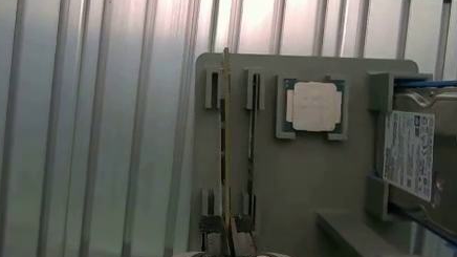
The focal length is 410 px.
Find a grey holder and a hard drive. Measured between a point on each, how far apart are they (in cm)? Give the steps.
Grey holder: pixel (311, 194), depth: about 37.9 cm
Hard drive: pixel (431, 157), depth: about 28.7 cm
Difference in the image plane: about 7.6 cm
Depth difference = 37.9 - 28.7 = 9.2 cm
Distance = sqrt(difference in the image plane^2 + depth difference^2) = sqrt(7.6^2 + 9.2^2) = 11.9 cm
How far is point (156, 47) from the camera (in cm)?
38.4
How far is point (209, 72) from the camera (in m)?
0.361
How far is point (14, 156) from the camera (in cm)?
38.3
